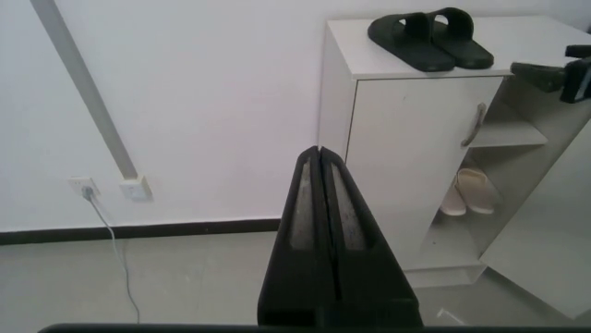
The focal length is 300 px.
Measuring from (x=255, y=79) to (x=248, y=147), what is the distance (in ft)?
0.75

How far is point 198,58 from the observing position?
2.493ft

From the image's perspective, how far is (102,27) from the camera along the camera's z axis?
692 mm

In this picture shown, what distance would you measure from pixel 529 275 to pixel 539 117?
480 mm

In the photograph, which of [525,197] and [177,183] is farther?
[177,183]

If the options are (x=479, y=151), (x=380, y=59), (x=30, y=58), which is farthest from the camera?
(x=479, y=151)

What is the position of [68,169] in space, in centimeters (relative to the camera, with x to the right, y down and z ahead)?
(-71.6, 0.3, 94.2)

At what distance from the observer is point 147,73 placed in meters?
0.77

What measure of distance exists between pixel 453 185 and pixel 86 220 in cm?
128.9

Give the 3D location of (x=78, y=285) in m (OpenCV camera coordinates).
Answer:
(-0.769, 0.415, 1.057)

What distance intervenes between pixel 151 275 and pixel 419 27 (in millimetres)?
1133

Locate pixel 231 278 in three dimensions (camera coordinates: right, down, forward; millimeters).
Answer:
(-231, 400, 1091)

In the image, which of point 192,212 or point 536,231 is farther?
point 192,212

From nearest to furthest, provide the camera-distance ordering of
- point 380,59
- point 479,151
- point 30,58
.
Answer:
point 380,59 < point 30,58 < point 479,151

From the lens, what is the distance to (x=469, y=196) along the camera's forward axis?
896 millimetres

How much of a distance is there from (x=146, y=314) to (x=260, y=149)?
26.83 inches

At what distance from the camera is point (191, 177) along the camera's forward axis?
1010 mm

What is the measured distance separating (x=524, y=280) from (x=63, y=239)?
162.4 centimetres

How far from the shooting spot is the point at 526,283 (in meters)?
0.92

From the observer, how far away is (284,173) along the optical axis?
1.04m

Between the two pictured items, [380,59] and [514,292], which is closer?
[380,59]

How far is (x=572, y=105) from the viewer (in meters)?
0.66

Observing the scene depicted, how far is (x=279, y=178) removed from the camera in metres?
1.05
